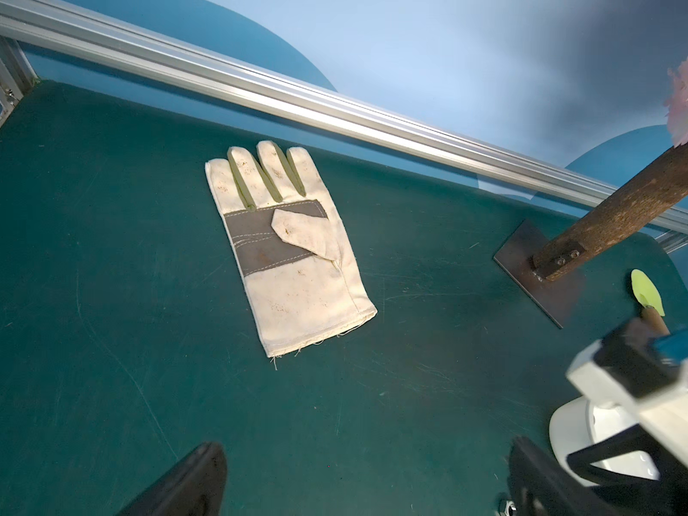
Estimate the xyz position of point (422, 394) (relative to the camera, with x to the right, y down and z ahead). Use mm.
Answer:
(84, 136, 292)

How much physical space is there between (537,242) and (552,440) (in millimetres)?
279

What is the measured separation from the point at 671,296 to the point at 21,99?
1.00 metres

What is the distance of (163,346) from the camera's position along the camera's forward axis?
25.9 cm

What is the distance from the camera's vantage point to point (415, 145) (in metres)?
0.39

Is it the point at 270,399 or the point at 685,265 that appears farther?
the point at 685,265

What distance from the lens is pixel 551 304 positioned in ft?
1.30

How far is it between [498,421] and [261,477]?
0.25 meters

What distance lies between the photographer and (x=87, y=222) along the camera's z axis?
0.30 m

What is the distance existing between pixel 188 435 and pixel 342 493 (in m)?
0.13

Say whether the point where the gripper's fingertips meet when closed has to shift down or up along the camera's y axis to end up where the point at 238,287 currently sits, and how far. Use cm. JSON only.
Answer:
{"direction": "up", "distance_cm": 2.7}

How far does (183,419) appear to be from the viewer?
0.779 ft

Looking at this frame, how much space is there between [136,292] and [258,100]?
22.8cm

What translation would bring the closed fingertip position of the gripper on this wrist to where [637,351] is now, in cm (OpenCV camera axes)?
(15.7, -0.8, 5.5)

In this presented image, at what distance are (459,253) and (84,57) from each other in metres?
0.46

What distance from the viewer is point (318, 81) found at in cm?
37.8

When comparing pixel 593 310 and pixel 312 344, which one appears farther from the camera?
pixel 593 310

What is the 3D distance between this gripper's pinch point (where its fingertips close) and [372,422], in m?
0.20

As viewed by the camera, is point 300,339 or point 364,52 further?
point 364,52

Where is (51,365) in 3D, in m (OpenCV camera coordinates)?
(-0.224, 0.078, 0.237)

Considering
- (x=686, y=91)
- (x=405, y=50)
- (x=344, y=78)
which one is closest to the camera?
(x=686, y=91)

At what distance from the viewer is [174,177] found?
0.34 m

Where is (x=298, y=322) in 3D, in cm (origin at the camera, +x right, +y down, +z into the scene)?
(-4.5, 6.3, 29.4)

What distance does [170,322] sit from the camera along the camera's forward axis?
0.27m

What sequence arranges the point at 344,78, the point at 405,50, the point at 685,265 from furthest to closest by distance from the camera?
the point at 685,265
the point at 344,78
the point at 405,50

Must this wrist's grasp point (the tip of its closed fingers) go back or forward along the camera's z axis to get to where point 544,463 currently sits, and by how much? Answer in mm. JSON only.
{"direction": "back", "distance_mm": 23}

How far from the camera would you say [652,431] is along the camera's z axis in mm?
139
